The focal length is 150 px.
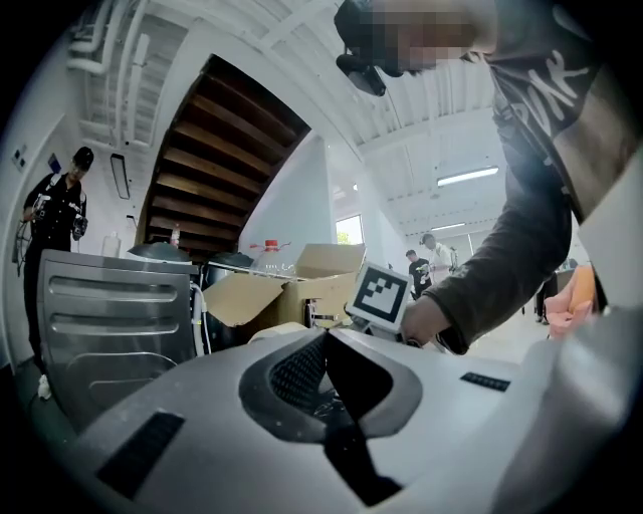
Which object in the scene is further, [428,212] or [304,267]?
[428,212]

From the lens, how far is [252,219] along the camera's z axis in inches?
79.85

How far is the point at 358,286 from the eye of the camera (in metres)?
0.176

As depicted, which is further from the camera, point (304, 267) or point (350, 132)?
point (350, 132)

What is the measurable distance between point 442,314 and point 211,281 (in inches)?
64.76

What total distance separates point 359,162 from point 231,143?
1.585 meters

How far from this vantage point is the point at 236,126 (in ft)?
3.489

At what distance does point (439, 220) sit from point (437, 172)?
257.7cm

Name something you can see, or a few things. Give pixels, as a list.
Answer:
- metal cabinet (110, 321)

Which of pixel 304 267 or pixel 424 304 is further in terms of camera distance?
pixel 304 267

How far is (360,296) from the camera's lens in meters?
0.172

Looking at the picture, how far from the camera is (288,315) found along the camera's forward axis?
22.31 inches

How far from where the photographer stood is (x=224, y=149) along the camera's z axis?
1.172 m

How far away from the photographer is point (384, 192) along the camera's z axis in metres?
3.023

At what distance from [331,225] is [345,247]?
0.263 m

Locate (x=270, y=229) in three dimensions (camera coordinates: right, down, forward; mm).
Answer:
(-636, -335, 1763)

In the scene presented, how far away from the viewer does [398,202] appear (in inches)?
131.95

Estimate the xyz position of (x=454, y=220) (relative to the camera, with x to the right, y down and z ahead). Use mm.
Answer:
(4292, -1202, 3983)
